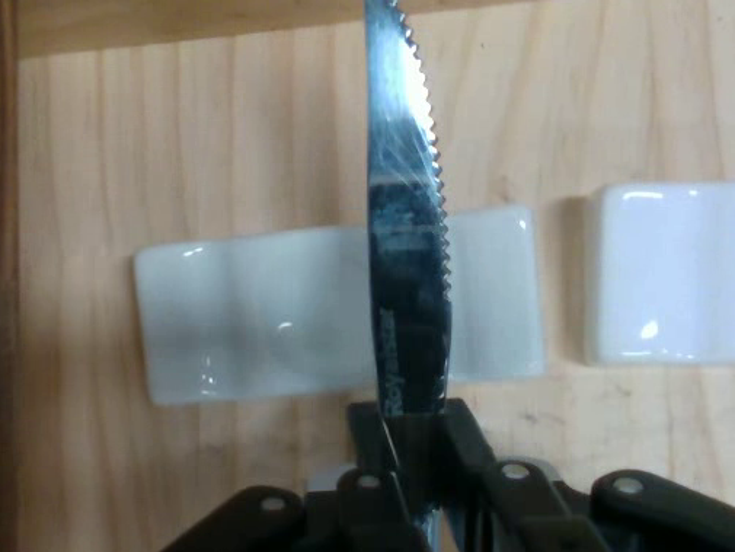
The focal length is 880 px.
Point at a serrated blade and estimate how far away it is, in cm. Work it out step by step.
Position in the image: (402, 220)
Opposite edges: (368, 209), (441, 206)
Size in the image = √((441 − 368)² + (209 − 206)²) = 73 px
Actual size ≈ 1.4 cm
Distance from the camera = focal length × actual size / size in the image = 880 × 1.4 / 73 = 16.9 cm
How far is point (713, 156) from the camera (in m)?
0.225
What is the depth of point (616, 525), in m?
0.141
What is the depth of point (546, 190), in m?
0.231
